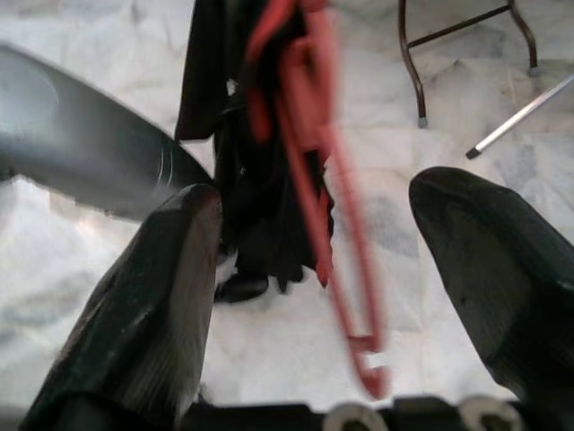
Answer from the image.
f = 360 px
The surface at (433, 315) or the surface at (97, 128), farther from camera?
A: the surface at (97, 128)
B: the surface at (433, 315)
B: the surface at (433, 315)
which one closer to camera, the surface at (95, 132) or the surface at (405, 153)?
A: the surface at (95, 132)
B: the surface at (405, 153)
A: the surface at (95, 132)
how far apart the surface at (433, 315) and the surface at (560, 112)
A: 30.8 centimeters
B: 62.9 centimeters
B: 62.9 centimeters
